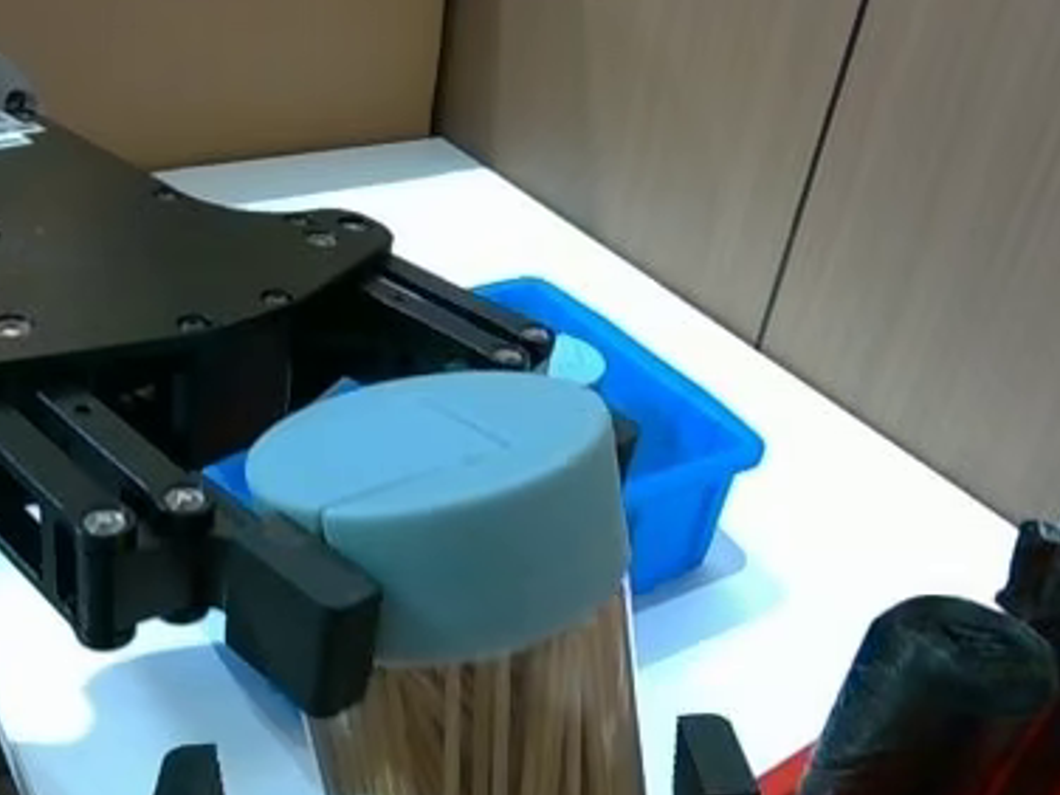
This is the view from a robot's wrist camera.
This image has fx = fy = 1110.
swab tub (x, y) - (483, 782)
